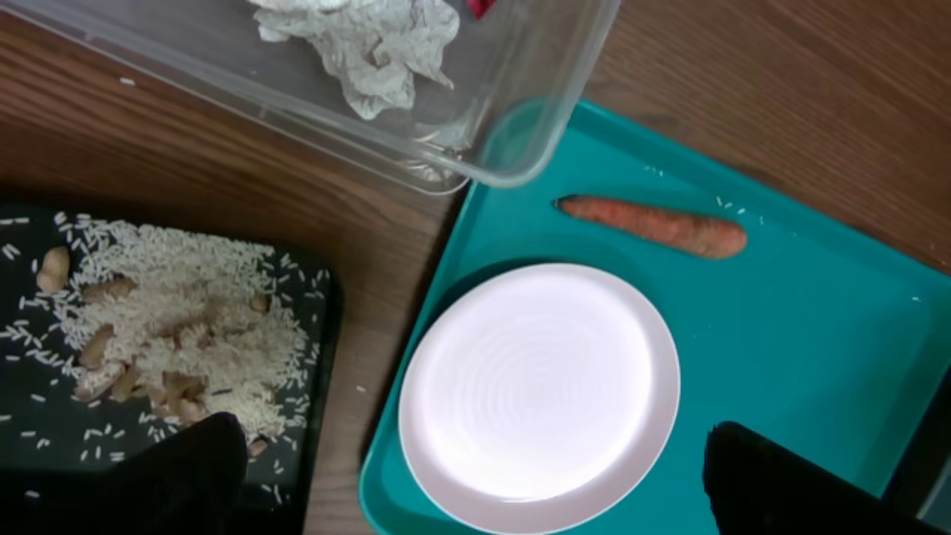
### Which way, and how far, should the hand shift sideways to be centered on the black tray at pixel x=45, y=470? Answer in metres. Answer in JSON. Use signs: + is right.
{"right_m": -0.244}

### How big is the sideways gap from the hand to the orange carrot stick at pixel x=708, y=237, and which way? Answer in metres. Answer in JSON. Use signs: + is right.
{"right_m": 0.143}

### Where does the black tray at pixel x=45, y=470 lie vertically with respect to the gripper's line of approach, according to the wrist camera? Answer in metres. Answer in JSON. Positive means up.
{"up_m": -0.149}

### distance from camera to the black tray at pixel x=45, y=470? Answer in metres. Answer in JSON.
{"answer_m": 0.271}

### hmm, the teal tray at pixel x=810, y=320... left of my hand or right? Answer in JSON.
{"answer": "right"}

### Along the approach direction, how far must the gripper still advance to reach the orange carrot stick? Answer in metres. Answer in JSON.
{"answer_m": 0.206}

